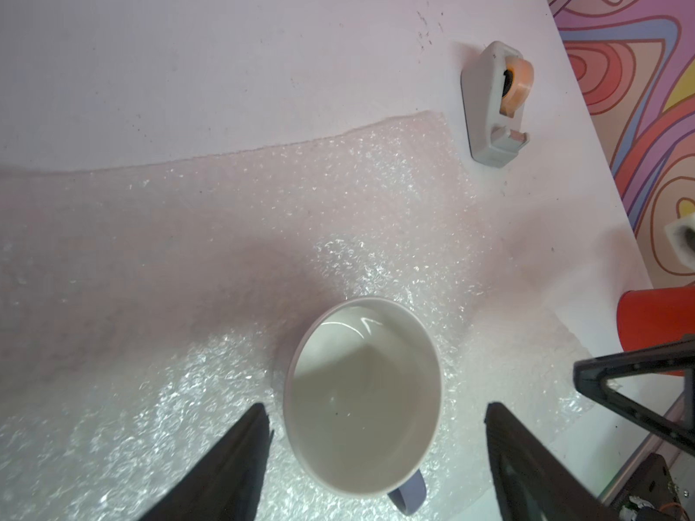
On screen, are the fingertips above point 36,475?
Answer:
yes
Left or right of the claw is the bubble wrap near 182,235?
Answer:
left
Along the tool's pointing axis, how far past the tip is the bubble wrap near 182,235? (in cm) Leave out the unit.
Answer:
11.6
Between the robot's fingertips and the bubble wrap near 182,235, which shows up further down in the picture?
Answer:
the robot's fingertips
